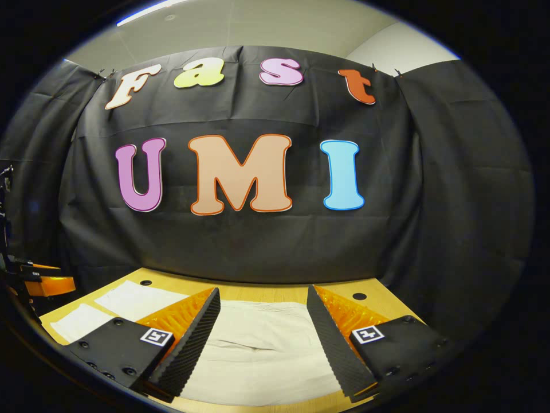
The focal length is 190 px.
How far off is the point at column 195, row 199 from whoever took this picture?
537 mm.
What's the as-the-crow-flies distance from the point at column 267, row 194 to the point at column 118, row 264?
722 mm.
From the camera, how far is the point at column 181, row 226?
549 mm.
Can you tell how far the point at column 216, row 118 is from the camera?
522 mm.
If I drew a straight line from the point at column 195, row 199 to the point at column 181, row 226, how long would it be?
116 mm.
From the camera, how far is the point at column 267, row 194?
545 mm.
